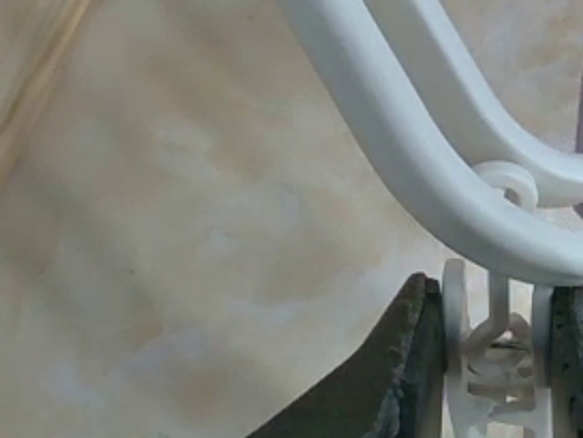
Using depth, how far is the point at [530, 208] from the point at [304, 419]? roughly 5.1 centimetres
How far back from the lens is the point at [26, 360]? roughly 22.9 centimetres
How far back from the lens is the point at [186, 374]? roughly 23.5 centimetres
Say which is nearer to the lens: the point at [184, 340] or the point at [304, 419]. the point at [304, 419]
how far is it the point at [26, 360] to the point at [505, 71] roughly 14.3 centimetres
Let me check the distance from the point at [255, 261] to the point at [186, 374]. roughly 3.2 centimetres
